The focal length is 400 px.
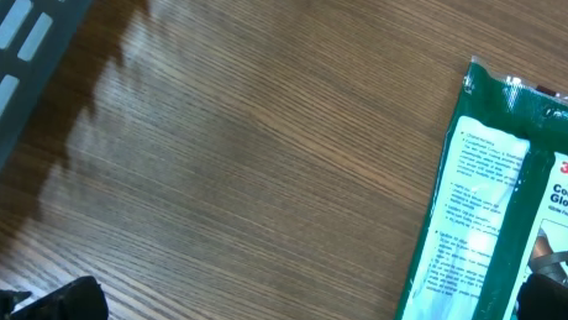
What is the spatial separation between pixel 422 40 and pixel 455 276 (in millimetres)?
162

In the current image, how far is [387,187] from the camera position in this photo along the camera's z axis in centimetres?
26.7

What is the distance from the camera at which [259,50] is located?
0.886ft

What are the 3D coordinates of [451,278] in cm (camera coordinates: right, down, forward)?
(10.9, 7.7, 25.3)

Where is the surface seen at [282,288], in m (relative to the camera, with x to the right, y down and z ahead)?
(-0.001, 0.083, 0.262)

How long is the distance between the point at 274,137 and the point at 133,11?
12.4 centimetres

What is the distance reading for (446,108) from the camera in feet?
0.892

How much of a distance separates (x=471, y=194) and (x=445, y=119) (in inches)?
2.15

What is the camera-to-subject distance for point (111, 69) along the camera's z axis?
26.6 cm

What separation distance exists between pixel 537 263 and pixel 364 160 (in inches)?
5.28

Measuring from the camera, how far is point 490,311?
25.3 cm

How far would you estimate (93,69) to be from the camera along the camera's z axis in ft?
0.873

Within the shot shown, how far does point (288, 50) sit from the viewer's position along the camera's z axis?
271 millimetres

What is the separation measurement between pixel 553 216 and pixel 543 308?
0.221m

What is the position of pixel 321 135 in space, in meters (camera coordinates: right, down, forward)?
(0.026, -0.017, 0.268)

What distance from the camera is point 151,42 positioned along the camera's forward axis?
26.8cm

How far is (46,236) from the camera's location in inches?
10.20

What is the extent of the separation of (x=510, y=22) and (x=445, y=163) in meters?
0.119

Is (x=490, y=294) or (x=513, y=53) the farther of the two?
(x=513, y=53)
